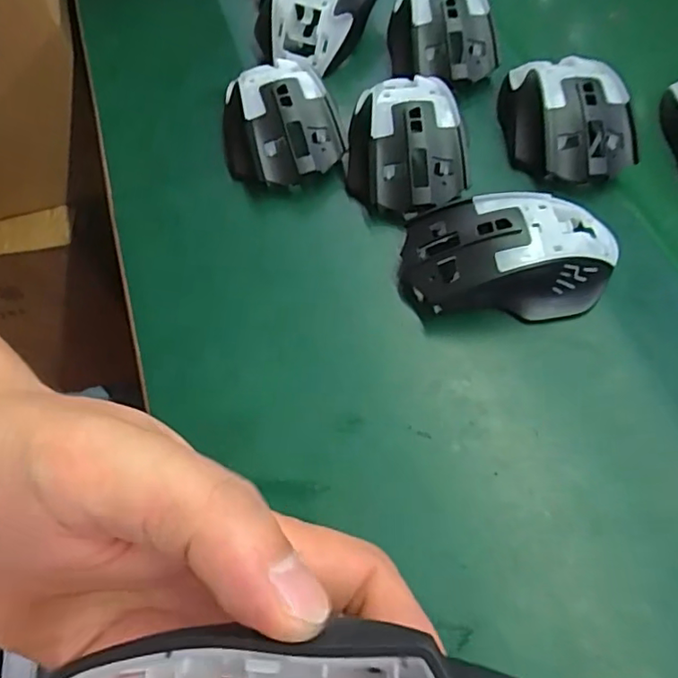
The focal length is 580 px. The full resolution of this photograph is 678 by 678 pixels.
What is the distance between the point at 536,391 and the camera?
0.293 meters

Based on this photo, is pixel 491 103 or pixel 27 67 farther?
pixel 27 67

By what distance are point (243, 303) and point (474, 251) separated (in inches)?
5.28

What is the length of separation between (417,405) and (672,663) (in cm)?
14.7

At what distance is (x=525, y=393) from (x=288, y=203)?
7.28 inches

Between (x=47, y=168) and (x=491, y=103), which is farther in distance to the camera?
(x=47, y=168)

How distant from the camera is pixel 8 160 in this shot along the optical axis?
0.579 metres

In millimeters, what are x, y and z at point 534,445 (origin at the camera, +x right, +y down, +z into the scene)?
(94, 51, 281)

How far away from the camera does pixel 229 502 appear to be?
129 millimetres

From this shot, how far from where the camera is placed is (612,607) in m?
0.245

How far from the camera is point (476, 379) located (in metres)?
0.298

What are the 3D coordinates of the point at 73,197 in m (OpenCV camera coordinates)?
(-0.273, -0.145, 0.599)

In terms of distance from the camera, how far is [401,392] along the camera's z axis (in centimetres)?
29.8

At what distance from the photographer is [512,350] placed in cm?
30.5

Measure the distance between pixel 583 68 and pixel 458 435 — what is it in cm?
24.4

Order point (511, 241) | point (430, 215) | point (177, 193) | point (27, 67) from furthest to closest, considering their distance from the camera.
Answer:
point (27, 67) > point (177, 193) > point (430, 215) > point (511, 241)

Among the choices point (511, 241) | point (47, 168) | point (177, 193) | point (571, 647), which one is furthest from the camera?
point (47, 168)

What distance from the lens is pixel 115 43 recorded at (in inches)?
17.52

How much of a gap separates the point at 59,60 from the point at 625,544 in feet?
1.878

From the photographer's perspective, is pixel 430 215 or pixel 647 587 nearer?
pixel 647 587

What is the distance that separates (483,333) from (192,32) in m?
0.327

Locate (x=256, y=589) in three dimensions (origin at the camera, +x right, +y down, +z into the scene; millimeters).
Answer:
(-17, 52, 121)

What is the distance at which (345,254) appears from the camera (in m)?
0.345
